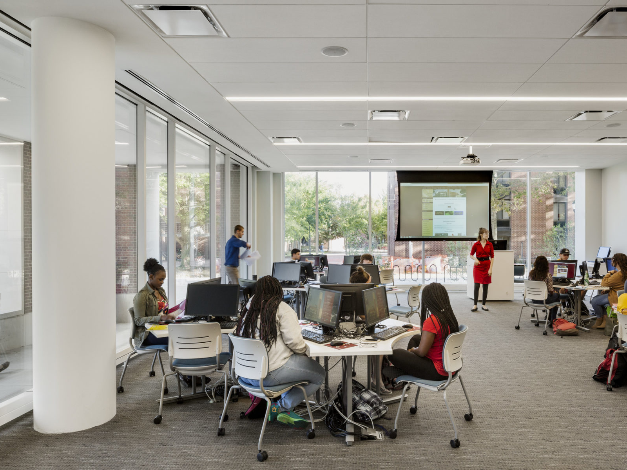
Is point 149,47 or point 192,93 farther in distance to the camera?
point 192,93

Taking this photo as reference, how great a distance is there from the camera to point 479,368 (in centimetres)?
534

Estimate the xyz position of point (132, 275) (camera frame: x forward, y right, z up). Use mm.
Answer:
(5912, -2369, -527)

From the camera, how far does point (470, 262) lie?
35.8 feet

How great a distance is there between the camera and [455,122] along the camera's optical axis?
21.9 ft

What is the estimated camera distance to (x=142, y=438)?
3.57 metres

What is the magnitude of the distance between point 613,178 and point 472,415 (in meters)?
10.2

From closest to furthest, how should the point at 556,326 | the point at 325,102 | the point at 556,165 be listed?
1. the point at 325,102
2. the point at 556,326
3. the point at 556,165

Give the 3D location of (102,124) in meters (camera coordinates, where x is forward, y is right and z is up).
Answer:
(3.80, -1.78, 0.93)

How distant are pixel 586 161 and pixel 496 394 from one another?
27.7ft

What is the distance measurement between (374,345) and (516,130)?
17.3ft

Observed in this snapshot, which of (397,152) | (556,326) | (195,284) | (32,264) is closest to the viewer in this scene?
(32,264)

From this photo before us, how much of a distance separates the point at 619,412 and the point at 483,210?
862 cm

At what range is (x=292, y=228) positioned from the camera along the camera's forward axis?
12957mm

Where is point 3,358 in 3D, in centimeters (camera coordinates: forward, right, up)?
(388, -264, -105)

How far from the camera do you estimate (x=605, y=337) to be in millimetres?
6828

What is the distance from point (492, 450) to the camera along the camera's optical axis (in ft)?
10.8

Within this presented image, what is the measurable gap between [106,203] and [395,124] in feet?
14.7

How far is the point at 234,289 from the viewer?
4.68m

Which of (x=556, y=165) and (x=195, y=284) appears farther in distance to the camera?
(x=556, y=165)

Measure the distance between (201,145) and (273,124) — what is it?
200cm

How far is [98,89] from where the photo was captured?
375 cm
